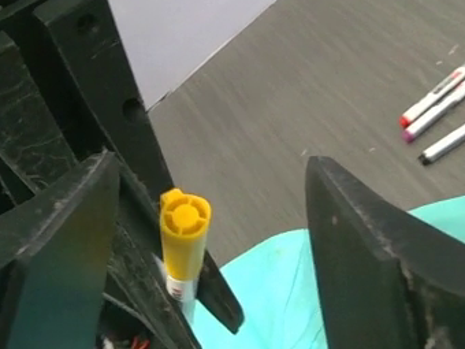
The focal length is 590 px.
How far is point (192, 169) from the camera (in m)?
0.645
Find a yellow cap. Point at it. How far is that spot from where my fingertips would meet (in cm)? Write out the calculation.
Where the fingertips would meet: at (207, 168), depth ≈ 14.9 cm
Yellow cap: at (185, 215), depth ≈ 14.4 cm
Forward = object depth − fingertip depth = 14.4 − 14.9 = -0.5 cm
Right of the fingertips ≈ -0.5 cm
Down from the fingertips ≈ 1.1 cm
Distance = √(forward² + right² + down²) = √((-0.5)² + (-0.5)² + 1.1²) = 1.3 cm
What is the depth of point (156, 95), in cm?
80.5
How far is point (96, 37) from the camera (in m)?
0.189
